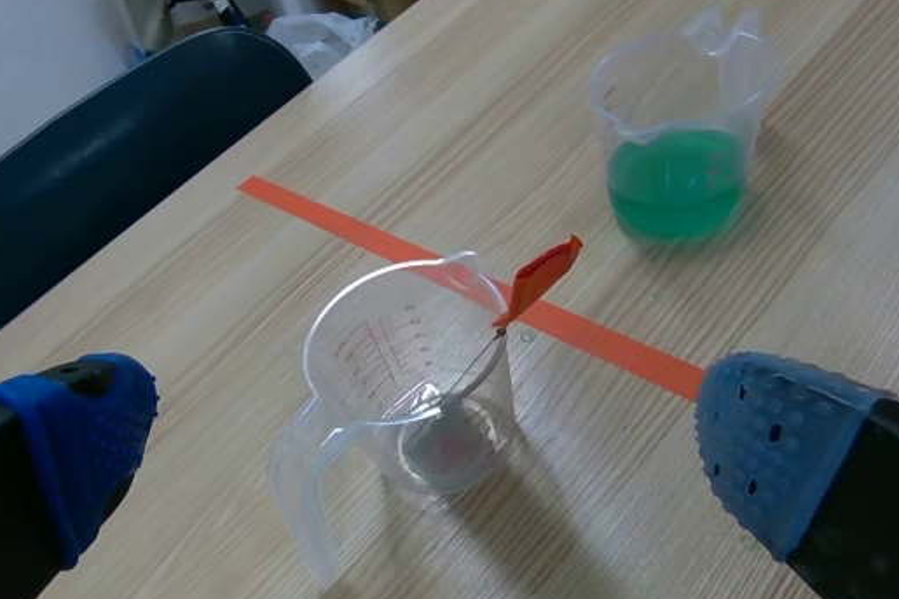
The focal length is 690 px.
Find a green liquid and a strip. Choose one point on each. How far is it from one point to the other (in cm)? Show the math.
Green liquid: pixel (674, 185), depth ≈ 37.5 cm
Strip: pixel (671, 372), depth ≈ 34.5 cm
Gap in the image plane ≈ 10.3 cm
Depth gap = 37.5 - 34.5 = 3.0 cm
Straight-line distance = √(gap in the image plane² + depth gap²) = √(10.3² + 3.0²) = 10.7 cm
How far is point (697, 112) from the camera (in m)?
0.409
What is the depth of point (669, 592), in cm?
27.9
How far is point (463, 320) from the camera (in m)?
0.340
